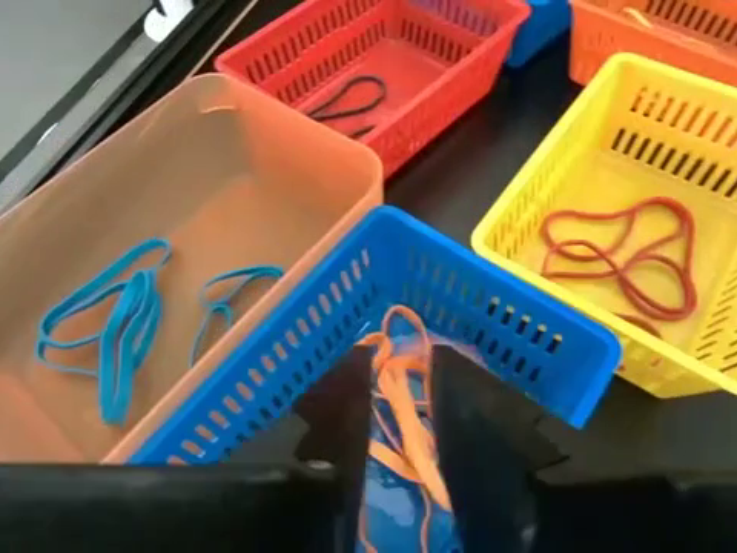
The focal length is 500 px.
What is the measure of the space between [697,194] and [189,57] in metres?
0.35

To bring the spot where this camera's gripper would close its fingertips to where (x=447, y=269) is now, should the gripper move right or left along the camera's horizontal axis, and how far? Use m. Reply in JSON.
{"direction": "right", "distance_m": 0.026}

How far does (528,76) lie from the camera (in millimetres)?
341

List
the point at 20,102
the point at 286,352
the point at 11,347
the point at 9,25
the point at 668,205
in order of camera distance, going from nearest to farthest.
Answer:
the point at 286,352, the point at 11,347, the point at 668,205, the point at 20,102, the point at 9,25

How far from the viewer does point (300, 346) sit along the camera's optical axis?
0.699 feet

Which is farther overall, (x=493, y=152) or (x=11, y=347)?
(x=493, y=152)

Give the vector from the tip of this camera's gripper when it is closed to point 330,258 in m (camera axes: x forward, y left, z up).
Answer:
(0.094, 0.023, 0.027)

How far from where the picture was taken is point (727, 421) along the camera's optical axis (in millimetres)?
217

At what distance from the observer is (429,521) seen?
7.81 inches

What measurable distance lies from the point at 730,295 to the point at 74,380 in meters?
0.31

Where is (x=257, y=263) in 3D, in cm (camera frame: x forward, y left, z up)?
(27.1, 6.1, 0.7)

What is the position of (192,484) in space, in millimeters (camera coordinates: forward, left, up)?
(34, 12, -14)

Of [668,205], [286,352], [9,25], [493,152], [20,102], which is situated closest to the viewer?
[286,352]

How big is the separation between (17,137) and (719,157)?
1896 mm

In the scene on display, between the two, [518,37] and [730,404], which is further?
[518,37]

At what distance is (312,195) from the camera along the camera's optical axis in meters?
0.27

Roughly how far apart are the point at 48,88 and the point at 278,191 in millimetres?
1853

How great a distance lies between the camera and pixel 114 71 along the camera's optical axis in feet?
5.62

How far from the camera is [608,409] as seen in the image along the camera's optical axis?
0.732 feet

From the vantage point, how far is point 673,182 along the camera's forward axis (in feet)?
0.92

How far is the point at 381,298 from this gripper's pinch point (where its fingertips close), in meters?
0.14

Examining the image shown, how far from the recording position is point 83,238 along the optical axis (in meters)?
0.25

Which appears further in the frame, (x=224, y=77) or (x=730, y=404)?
(x=224, y=77)

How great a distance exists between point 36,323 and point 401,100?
252 millimetres

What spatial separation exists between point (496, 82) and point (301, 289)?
0.752 feet

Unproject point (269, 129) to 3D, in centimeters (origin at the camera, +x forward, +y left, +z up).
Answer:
(25.9, 5.2, 7.6)

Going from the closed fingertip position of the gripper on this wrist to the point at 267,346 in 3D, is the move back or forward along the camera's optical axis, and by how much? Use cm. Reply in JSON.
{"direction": "forward", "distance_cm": 8.5}
